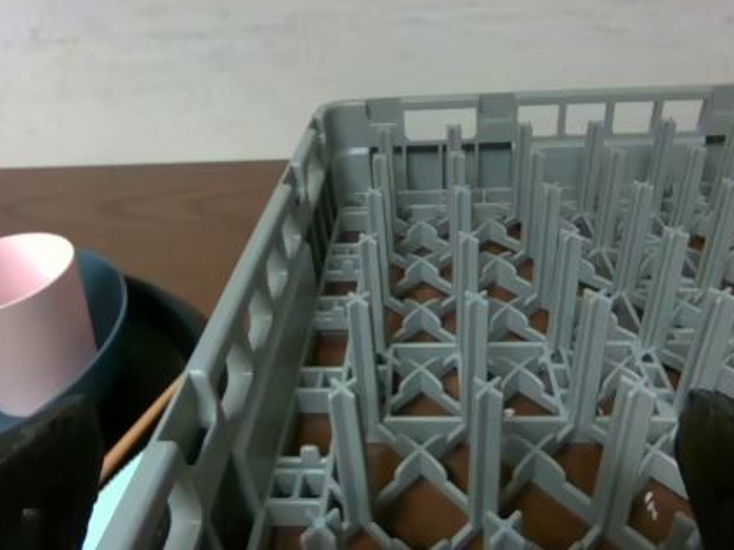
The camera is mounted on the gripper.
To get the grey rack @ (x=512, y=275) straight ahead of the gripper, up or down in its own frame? down
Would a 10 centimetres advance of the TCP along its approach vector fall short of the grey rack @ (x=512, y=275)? yes
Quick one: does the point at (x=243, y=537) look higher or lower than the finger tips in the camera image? lower
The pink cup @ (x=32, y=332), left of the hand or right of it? left
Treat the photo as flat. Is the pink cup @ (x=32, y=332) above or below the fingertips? above
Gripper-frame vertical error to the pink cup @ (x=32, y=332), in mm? 92 down
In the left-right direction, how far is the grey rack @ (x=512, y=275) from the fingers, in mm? 81 to the right
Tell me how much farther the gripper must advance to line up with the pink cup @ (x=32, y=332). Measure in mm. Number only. 165
